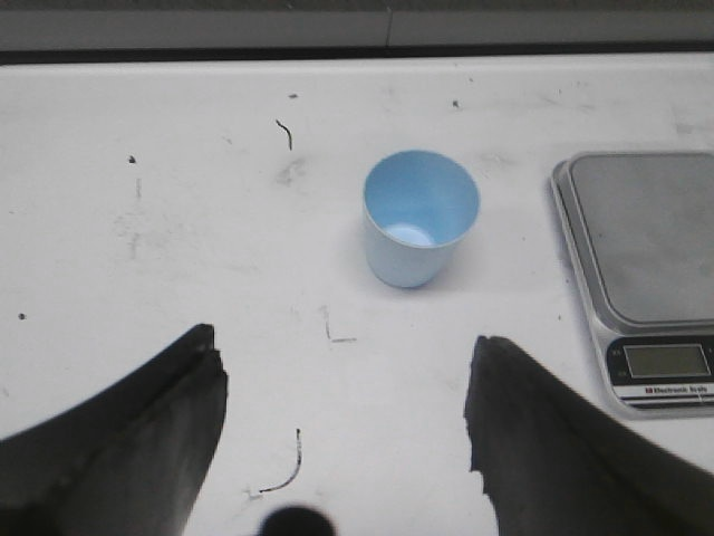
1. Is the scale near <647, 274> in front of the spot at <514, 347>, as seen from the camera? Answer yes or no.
no
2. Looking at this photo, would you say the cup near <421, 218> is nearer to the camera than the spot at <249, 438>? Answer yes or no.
no
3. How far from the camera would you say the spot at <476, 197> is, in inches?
13.8 inches
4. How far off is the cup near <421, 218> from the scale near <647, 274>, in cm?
16.0 centimetres
